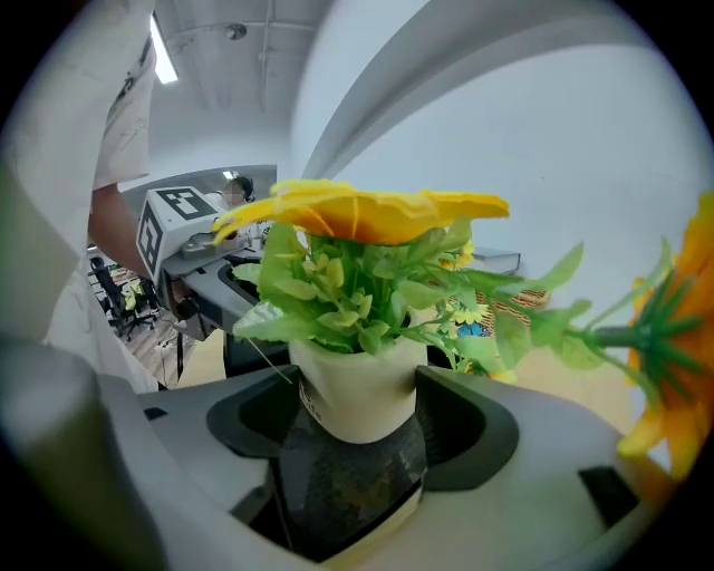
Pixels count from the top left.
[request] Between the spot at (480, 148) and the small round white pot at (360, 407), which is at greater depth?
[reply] the spot at (480, 148)
